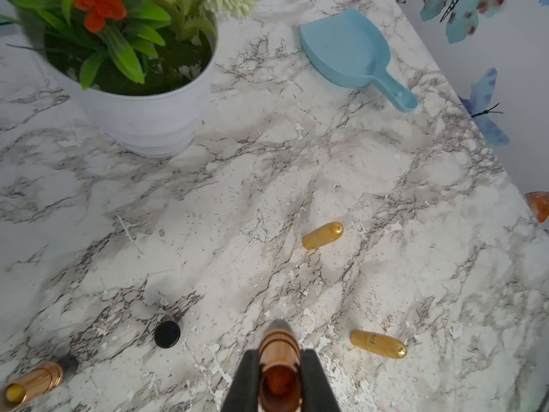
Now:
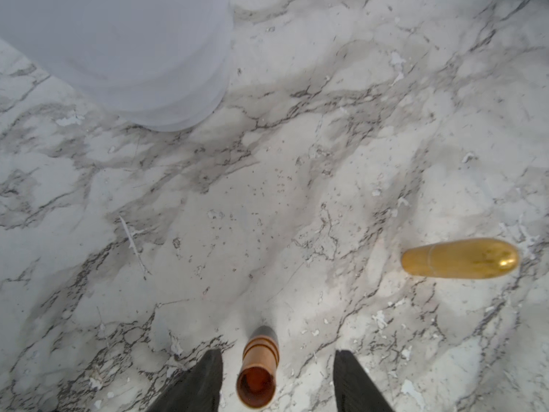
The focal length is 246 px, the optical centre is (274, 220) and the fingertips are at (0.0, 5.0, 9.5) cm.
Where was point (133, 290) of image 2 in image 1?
[129, 265]
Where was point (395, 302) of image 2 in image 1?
[299, 265]
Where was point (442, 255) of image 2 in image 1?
[318, 232]
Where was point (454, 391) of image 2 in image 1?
[330, 311]
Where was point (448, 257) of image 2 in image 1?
[320, 233]
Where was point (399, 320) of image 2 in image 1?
[301, 275]
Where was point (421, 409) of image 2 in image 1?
[313, 322]
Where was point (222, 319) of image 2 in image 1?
[196, 281]
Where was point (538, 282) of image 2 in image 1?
[368, 252]
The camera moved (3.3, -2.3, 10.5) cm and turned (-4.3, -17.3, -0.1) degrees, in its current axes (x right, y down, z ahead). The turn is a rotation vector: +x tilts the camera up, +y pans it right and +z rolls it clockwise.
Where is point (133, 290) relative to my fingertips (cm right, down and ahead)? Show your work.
Same point in image 1: (129, 265)
Lens distortion: small
With the camera's turn undone = (129, 265) rotated by (4.3, 17.3, 0.1) degrees = (217, 242)
Parallax in x = 217 - 133 = 84 px
Pixels from centre = 217 - 274 = -57 px
Depth = (focal length * move right - pixels from centre * move ahead) / parallax = (246 * 3.3 - (-57) * 10.5) / 84 = (811.8 - (-598.5)) / 84 = 1410.3 / 84 = 16.8 cm
Right of the camera ~ -9.7 cm
Down from the camera ~ 4.4 cm
Offset = (right, down, depth) - fingertips = (-9.7, 4.4, 16.8) - (0.0, 5.0, 9.5) = (-9.7, -0.6, 7.3) cm
Between the fingers? no
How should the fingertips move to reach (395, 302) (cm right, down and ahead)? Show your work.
Same point in image 1: (299, 265)
Lens distortion: small
With the camera's turn undone = (299, 265) rotated by (4.3, 17.3, 0.1) degrees = (378, 249)
Parallax in y = 249 - 302 = -53 px
Pixels from centre = 249 - 220 = 29 px
Depth = (focal length * move down - pixels from centre * move ahead) / parallax = (246 * (-2.3) - 29 * 10.5) / (-53) = (-565.8 - 304.5) / (-53) = -870.3 / (-53) = 16.4 cm
Right of the camera ~ 8.1 cm
Down from the camera ~ 5.1 cm
Offset = (right, down, depth) - fingertips = (8.1, 5.1, 16.4) - (0.0, 5.0, 9.5) = (8.1, 0.1, 6.9) cm
Between the fingers? no
